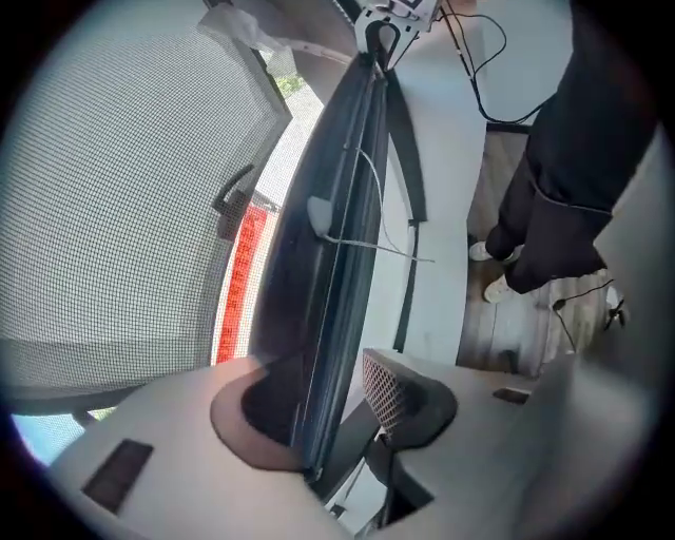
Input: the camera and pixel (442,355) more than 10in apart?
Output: yep
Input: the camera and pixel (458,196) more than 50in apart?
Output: nope
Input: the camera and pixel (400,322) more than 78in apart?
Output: nope
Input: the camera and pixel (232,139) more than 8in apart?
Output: yep
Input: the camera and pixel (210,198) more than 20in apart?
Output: nope
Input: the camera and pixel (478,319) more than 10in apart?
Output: yep
